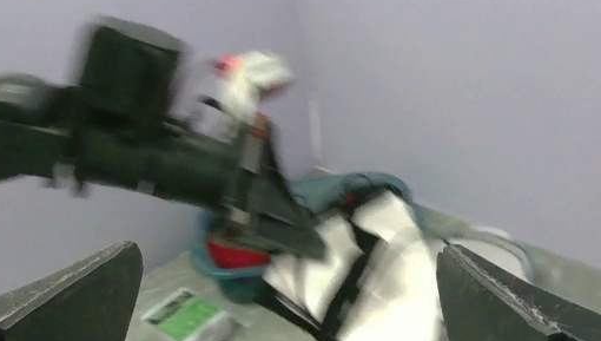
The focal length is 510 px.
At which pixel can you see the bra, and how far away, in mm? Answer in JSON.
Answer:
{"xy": [390, 306], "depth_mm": 395}

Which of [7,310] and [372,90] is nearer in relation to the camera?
[7,310]

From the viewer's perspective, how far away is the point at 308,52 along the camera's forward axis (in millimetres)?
1057

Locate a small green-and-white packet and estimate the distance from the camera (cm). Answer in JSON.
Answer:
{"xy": [189, 323], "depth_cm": 70.9}

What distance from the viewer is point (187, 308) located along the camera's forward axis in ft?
2.413

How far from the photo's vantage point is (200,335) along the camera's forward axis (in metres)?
0.695

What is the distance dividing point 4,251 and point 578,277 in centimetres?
84.4

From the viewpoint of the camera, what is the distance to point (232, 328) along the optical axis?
2.445 feet

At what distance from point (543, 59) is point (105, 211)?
703mm

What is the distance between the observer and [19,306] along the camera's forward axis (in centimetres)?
9.4

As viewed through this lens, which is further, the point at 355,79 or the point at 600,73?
the point at 355,79

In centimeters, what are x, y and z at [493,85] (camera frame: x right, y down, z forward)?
(29.3, -12.9, 77.7)

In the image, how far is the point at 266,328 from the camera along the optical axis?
73.8cm

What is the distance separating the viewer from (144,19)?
80.5 cm

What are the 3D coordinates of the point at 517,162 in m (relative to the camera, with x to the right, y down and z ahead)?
(0.341, -0.013, 0.794)

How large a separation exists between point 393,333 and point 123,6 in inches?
24.98

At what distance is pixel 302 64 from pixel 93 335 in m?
0.980

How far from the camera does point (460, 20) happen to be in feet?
2.548

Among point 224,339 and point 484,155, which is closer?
point 224,339
